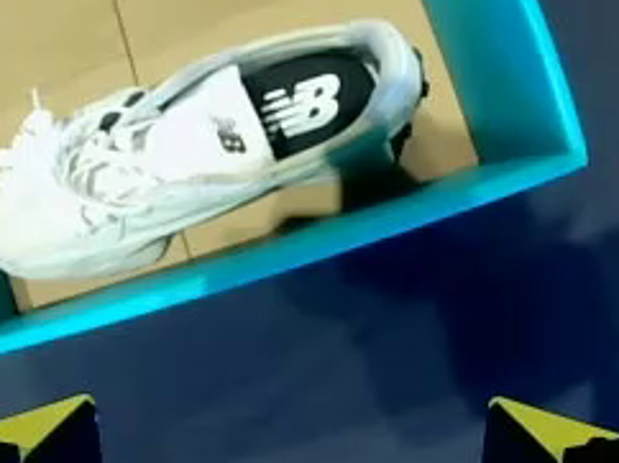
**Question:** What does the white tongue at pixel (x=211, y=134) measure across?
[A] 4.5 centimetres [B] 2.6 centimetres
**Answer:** A

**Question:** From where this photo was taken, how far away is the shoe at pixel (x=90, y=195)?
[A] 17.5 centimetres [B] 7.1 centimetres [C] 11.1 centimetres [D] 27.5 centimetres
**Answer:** D

